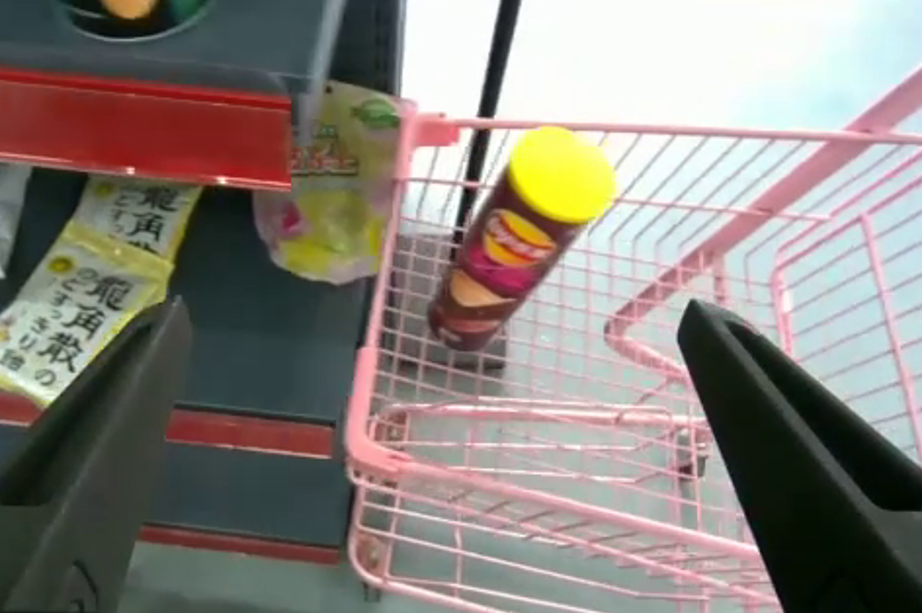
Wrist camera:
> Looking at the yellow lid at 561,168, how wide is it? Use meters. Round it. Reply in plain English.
The yellow lid at 561,168 is approximately 0.07 meters in width.
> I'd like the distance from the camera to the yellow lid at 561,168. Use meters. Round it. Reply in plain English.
The yellow lid at 561,168 appears at a camera distance of 0.39 meters.
